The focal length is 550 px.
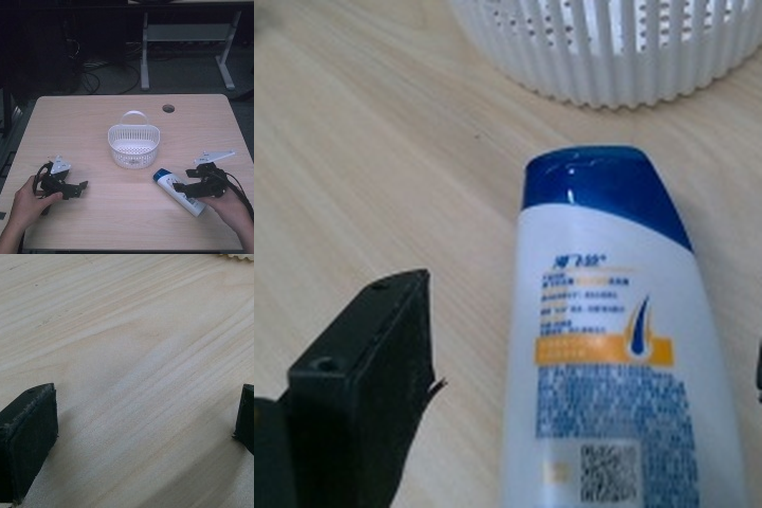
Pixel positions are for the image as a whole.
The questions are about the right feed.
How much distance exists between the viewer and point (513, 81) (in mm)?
238

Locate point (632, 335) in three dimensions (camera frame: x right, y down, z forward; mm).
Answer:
(32, 21, 137)

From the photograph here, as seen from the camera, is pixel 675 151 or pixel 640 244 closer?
pixel 640 244

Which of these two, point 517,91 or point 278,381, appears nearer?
point 278,381

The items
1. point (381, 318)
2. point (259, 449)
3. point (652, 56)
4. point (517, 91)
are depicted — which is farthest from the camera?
point (517, 91)

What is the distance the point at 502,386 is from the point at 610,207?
0.218 ft

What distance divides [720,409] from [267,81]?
254 mm

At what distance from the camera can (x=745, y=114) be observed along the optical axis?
20.3cm

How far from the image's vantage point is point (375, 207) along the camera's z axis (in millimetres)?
222

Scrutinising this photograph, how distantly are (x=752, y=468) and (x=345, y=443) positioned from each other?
123 mm

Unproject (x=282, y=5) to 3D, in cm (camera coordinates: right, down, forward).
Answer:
(-12.1, -13.3, 30.4)

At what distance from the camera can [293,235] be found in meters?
0.225

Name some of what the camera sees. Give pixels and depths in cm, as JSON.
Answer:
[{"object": "empty slatted basket", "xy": [614, 41], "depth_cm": 18.5}, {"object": "bottle", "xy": [614, 381], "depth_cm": 13.1}]

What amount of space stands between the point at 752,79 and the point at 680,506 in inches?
6.51

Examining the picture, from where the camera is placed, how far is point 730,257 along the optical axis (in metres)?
0.177

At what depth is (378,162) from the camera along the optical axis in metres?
0.234

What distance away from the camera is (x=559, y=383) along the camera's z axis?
133mm

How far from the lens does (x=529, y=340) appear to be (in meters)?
0.143
